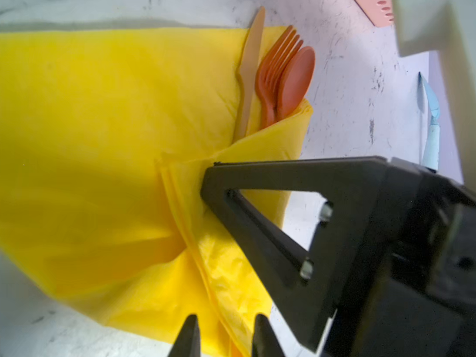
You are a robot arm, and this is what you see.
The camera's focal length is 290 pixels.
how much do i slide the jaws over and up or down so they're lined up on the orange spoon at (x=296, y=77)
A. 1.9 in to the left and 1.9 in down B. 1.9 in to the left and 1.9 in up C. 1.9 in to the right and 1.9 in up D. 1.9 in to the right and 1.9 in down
C
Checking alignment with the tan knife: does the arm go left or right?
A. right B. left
A
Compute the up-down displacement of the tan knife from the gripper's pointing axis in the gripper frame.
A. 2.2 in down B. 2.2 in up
B
